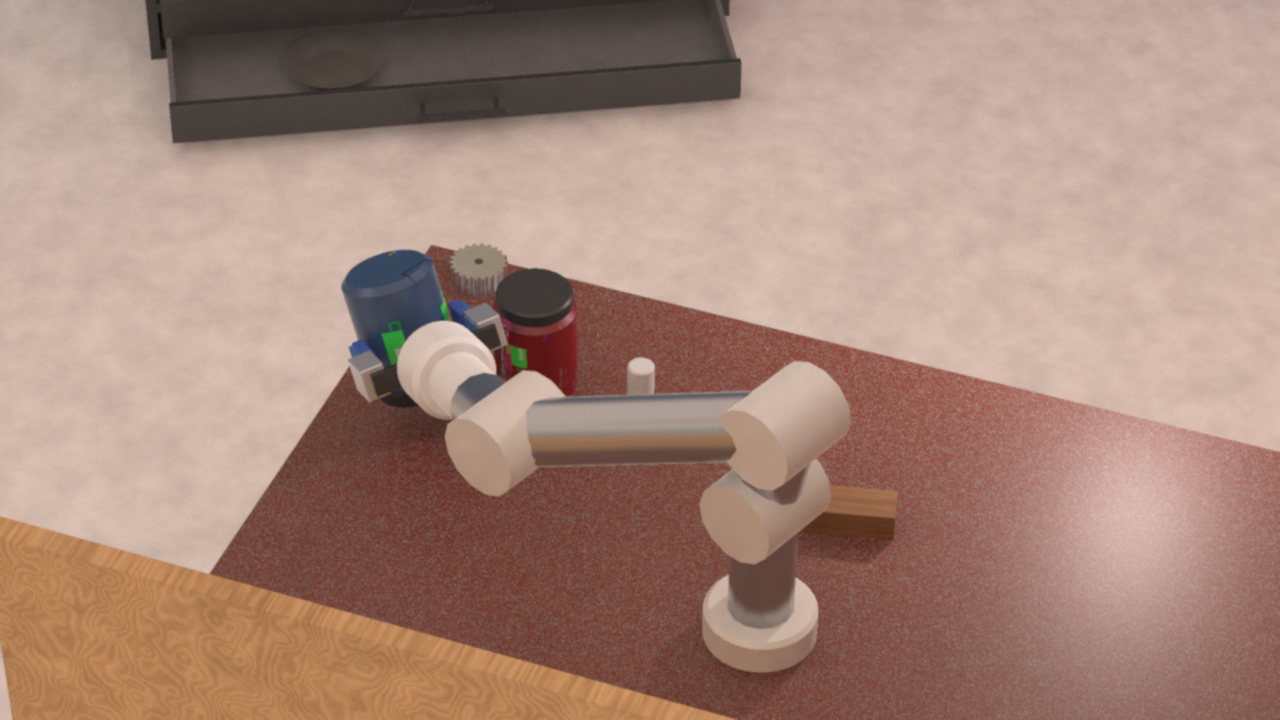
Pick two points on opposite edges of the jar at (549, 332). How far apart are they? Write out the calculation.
Real size ≈ 6.6 cm
Opposite edges: (504, 332), (576, 332)
Size in the image = 576 - 504 = 72 px
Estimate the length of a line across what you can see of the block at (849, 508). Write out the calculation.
Real size ≈ 4.3 cm
Opposite edges: (847, 535), (851, 487)
Size in the image = √((851 - 847)² + (535 - 487)²) = 48 px
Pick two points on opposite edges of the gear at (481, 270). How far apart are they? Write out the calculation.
Real size ≈ 5.4 cm
Opposite edges: (450, 270), (507, 270)
Size in the image = 507 - 450 = 57 px
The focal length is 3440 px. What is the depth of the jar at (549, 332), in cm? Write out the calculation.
Depth = focal length · real size / size in the image = 3440 · 6.6 / 72 = 315.3 cm
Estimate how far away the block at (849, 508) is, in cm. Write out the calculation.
Depth = focal length · real size / size in the image = 3440 · 4.3 / 48 = 308.2 cm
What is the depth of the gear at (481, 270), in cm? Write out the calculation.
Depth = focal length · real size / size in the image = 3440 · 5.4 / 57 = 325.9 cm
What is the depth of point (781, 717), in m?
2.85
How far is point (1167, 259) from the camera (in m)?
4.75
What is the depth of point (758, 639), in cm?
286.8
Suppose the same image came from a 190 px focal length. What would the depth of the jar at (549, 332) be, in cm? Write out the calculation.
Depth = focal length · real size / size in the image = 190 · 6.6 / 72 = 17.4 cm
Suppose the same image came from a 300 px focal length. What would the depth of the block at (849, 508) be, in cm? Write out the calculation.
Depth = focal length · real size / size in the image = 300 · 4.3 / 48 = 26.9 cm
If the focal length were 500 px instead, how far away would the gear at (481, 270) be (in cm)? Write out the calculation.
Depth = focal length · real size / size in the image = 500 · 5.4 / 57 = 47.4 cm
